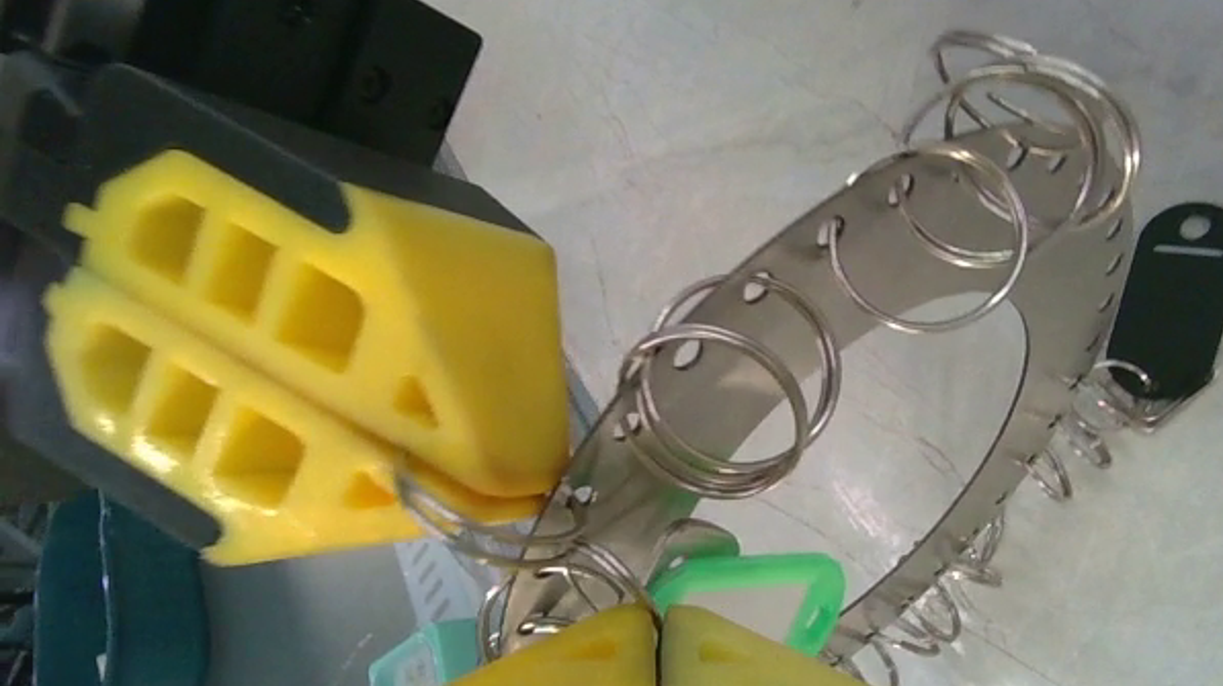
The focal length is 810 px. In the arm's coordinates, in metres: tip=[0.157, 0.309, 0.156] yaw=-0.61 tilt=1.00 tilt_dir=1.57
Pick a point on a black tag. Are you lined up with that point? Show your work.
Black tag: at (1168, 330)
Where the gripper would land, going straight down: (1054, 619)
Error right in the picture ≈ 0.037 m
Error up in the picture ≈ 0.066 m
Picture right, in the arm's axes = (cos(yaw), sin(yaw)) = (cos(-0.61), sin(-0.61)) = (0.820, -0.573)
Picture up, in the arm's axes = (-sin(yaw), cos(yaw)) = (0.573, 0.820)
Move = error right × picture right + error up × picture up = 0.037 × (0.820, -0.573) + 0.066 × (0.573, 0.820) = (0.068, 0.033) m
New position = tip + move = (0.157, 0.309) + (0.068, 0.033) = (0.225, 0.342) m
Distance to move = √(0.068² + 0.033²) = 0.076 m
Lined up (within 0.02 m)? 0.076 ≥ 0.02, so no
